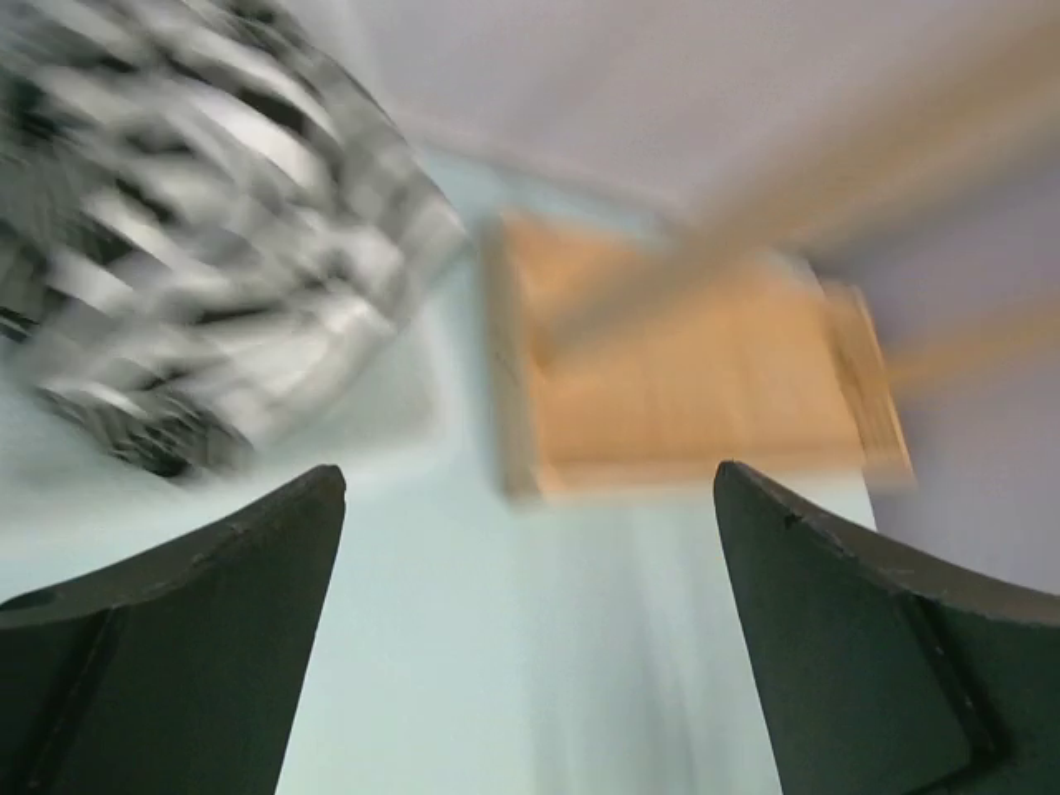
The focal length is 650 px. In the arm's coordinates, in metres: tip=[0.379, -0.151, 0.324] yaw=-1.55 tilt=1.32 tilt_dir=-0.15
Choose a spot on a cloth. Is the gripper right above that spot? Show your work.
Cloth: at (138, 260)
Where the gripper would land: (253, 595)
Gap right in the picture ≈ -0.097 m
Gap up in the picture ≈ 0.145 m
Picture right, in the arm's axes = (cos(yaw), sin(yaw)) = (cos(-1.55), sin(-1.55)) = (0.021, -1.000)
Picture up, in the arm's axes = (-sin(yaw), cos(yaw)) = (1.000, 0.021)
Move = gap right · picture right + gap up · picture up = -0.097 · (0.021, -1.000) + 0.145 · (1.000, 0.021) = (0.143, 0.100) m
Goal = tip + move = (0.379, -0.151) + (0.143, 0.100) = (0.522, -0.051) m
Distance to move = √(0.143² + 0.100²) = 0.174 m
Lined up (within 0.02 m)? 0.174 ≥ 0.02, so no
